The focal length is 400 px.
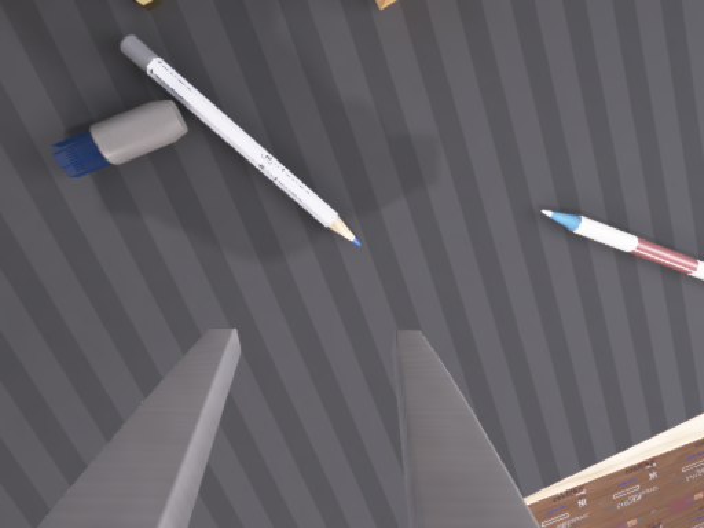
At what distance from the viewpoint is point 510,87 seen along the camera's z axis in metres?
0.170

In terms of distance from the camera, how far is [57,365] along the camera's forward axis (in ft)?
0.531

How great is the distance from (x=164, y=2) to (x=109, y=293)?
112mm

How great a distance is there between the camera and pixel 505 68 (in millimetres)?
168

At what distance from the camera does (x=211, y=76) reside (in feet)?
0.495

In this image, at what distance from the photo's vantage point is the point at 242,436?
0.181 m

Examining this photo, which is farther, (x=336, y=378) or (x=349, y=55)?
(x=336, y=378)

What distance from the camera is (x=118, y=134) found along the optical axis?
5.39 inches

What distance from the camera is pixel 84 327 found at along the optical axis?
0.528 feet

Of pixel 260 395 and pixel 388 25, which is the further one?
pixel 260 395

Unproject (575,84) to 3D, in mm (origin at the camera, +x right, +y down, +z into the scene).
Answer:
(98, -79, 175)

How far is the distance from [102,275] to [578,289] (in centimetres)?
21.3

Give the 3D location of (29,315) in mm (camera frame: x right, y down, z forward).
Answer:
(-127, 20, 157)

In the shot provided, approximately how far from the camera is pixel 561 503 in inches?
56.14

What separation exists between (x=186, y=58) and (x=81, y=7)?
0.037 m

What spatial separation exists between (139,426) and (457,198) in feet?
0.474
